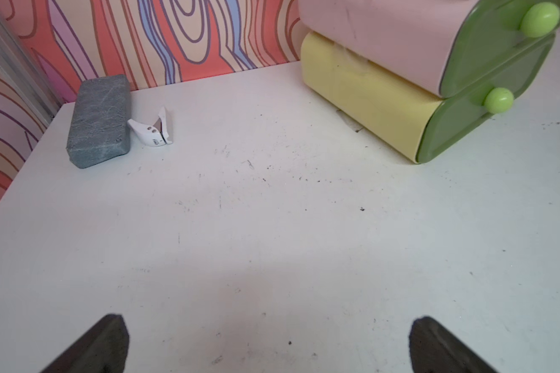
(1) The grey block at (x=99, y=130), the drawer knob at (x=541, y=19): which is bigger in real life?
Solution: the grey block
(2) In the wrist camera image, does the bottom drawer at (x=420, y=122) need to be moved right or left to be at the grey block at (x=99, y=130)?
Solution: left
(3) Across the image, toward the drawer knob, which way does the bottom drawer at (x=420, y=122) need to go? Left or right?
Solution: right
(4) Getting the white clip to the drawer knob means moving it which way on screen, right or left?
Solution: right
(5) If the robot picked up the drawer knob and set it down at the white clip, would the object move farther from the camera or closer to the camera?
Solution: farther
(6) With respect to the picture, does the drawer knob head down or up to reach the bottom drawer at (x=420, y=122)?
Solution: down
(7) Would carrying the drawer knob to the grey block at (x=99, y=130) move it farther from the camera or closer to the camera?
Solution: farther
